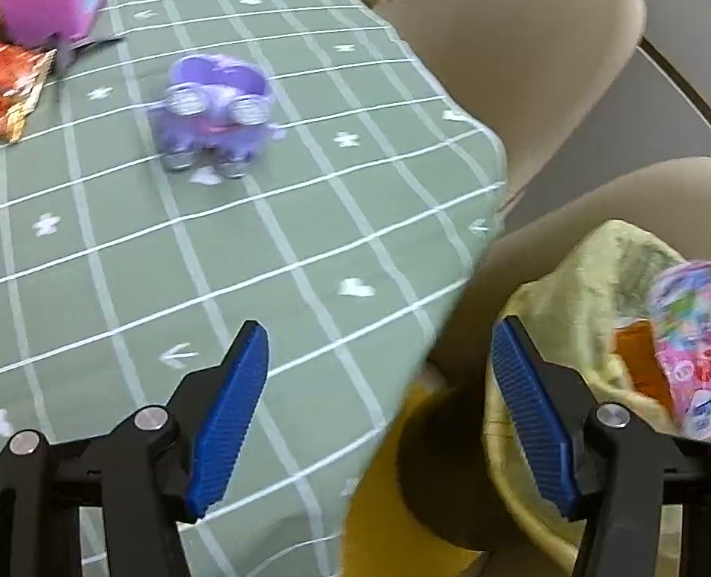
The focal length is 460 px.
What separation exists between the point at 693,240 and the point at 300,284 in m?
0.328

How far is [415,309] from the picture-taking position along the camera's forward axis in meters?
0.246

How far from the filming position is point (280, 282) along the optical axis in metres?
0.232

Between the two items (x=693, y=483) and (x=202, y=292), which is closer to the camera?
(x=693, y=483)

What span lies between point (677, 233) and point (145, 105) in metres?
0.428

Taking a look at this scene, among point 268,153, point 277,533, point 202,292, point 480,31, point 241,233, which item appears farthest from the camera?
point 480,31

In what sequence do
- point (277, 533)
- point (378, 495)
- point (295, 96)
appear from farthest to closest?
1. point (378, 495)
2. point (295, 96)
3. point (277, 533)

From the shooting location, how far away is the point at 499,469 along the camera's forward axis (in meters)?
0.236

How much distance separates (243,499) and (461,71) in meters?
0.729

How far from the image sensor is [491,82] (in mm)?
660

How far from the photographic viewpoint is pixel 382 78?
331 millimetres

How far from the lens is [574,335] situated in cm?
21.2

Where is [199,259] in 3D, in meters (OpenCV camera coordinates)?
(-0.080, -0.013, 0.225)

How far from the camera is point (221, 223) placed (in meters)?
0.237

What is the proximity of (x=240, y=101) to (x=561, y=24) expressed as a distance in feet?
1.848

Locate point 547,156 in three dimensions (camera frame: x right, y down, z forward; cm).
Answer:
(27.9, -18.5, 59.9)

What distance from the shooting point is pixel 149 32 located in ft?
0.947

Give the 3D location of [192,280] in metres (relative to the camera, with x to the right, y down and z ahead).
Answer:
(-0.081, -0.002, 0.219)

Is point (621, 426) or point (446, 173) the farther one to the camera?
point (446, 173)

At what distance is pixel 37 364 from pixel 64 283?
4.4 centimetres

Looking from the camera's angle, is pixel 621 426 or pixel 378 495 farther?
pixel 378 495

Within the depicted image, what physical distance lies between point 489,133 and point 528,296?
132mm

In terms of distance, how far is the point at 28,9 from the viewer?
0.212 m
